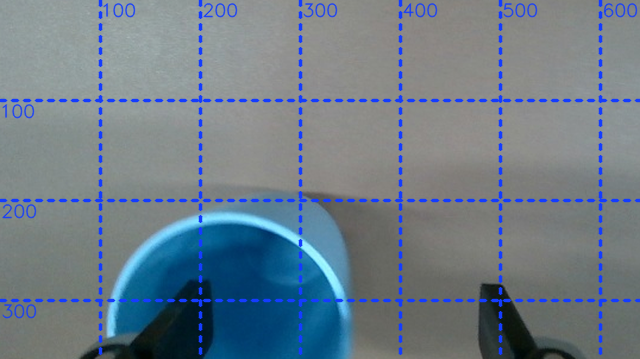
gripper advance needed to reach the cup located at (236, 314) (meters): 0.05
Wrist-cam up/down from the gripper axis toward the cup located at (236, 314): down
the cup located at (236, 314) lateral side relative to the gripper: left
